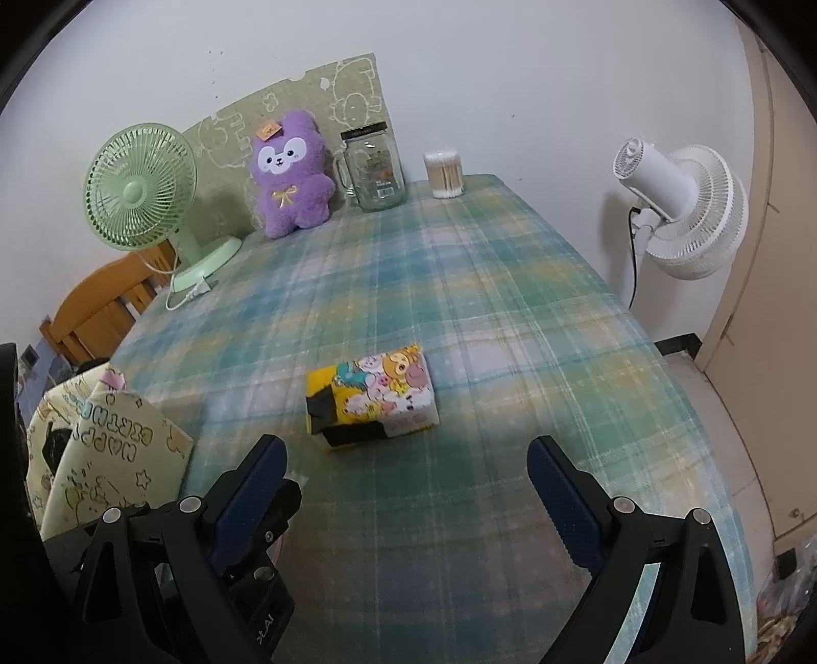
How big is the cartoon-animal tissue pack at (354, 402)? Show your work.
Physical size ≈ 7.3 cm
Opposite edges: (307, 414), (431, 383)
Apparent size = sqrt((431 - 307)^2 + (414 - 383)^2) = 128 px
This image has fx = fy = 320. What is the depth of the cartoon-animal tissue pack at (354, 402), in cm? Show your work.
Distance = focal length * physical size / apparent size = 320 * 7.3 / 128 = 18.2 cm
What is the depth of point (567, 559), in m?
0.11
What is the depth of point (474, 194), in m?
0.44
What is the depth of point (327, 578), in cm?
12.6
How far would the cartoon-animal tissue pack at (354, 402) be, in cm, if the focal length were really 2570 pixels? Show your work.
Distance = focal length * physical size / apparent size = 2570 * 7.3 / 128 = 146.6 cm
